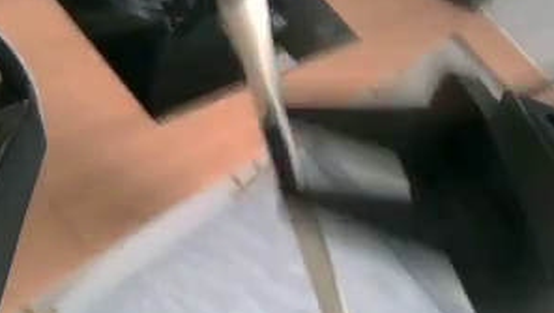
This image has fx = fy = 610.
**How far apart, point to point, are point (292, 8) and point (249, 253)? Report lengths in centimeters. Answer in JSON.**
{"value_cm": 99.9}

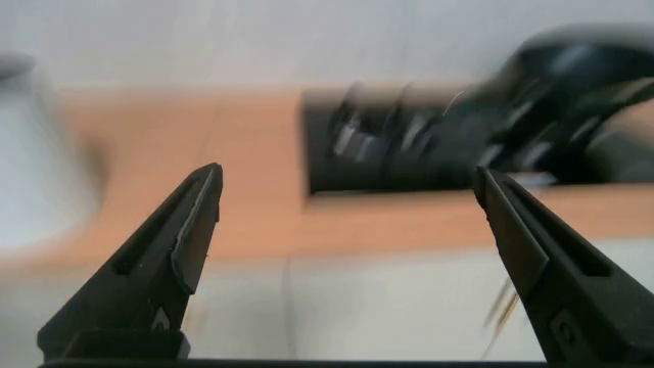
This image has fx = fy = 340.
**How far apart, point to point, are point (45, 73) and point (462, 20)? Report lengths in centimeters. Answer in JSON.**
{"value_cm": 103.2}

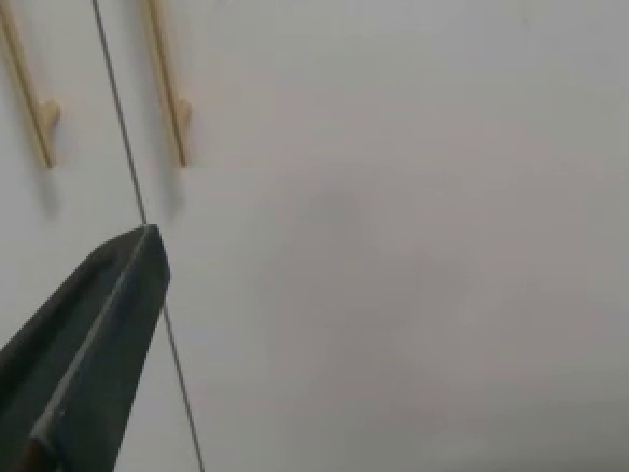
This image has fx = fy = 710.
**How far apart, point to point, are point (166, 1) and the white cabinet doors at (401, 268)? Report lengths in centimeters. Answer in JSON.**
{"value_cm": 20.8}

